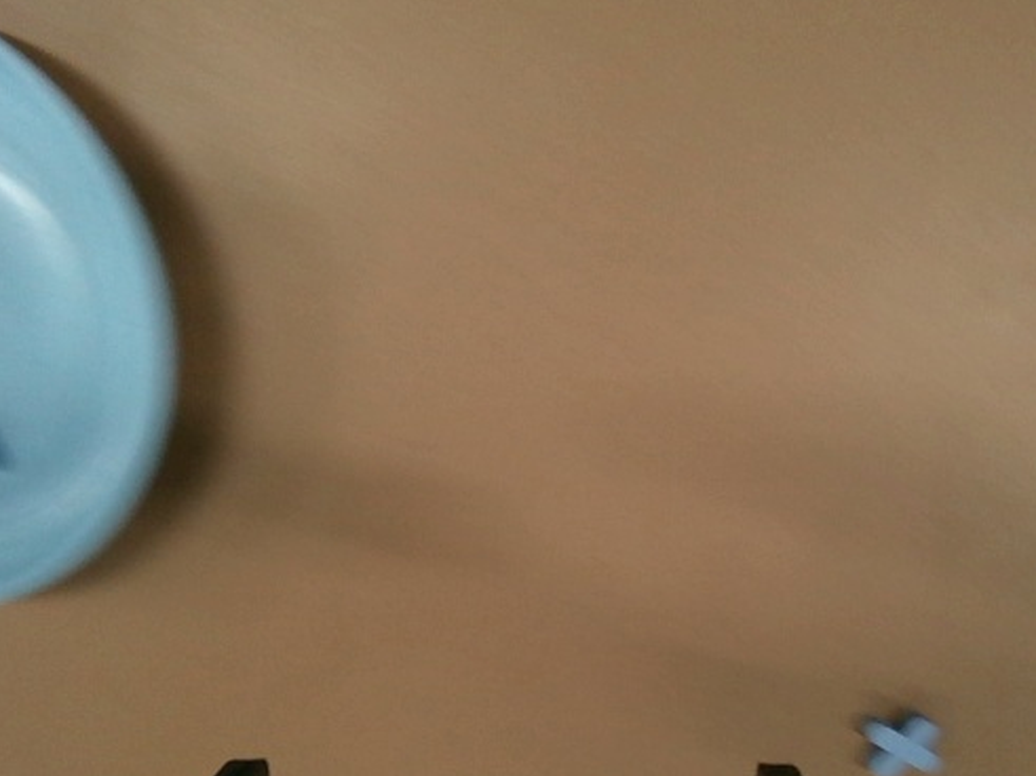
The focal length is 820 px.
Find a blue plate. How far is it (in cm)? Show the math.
Pixel: (24, 292)
Opposite edges: (28, 64), (28, 591)
Span in pixels = 591 - 64 = 527 px
Physical span ~ 16.3 cm
Depth = focal length * physical span / span in pixels = 820 * 16.3 / 527 = 25.4 cm
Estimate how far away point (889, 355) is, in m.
0.277
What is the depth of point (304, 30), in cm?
25.4
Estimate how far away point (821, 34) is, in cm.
25.1
